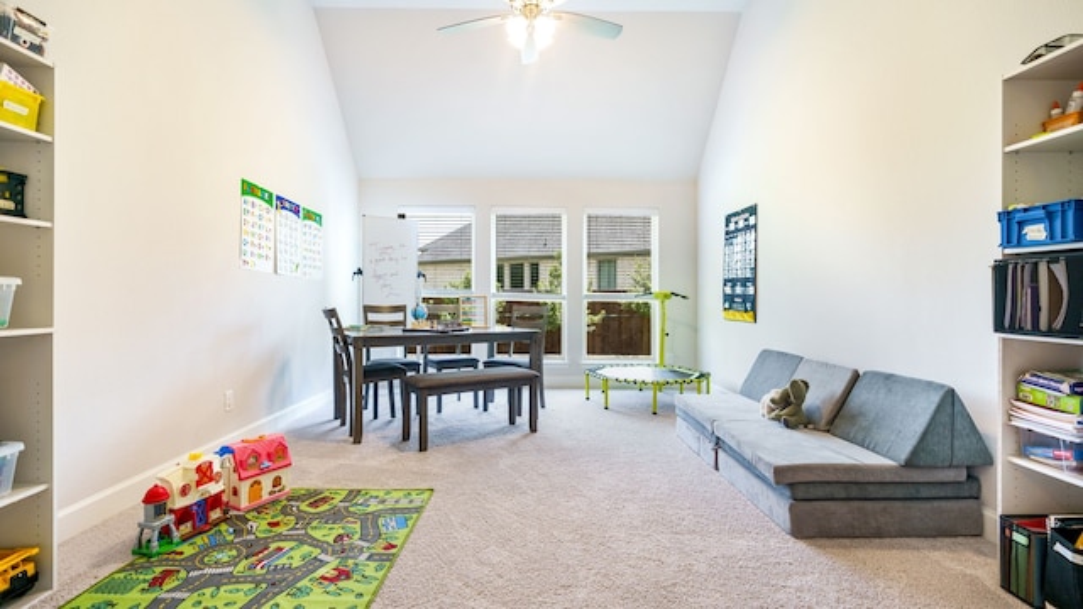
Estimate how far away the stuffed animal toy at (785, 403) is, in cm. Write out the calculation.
Endpoints: (793, 378), (793, 429)
Actual span ≈ 28.9 cm
Span in pixels = 429 − 378 = 51 px
Focal length ≈ 550 px
Distance from the camera = focal length × actual span ÷ span in pixels = 550 × 28.9 ÷ 51 = 311.7 cm
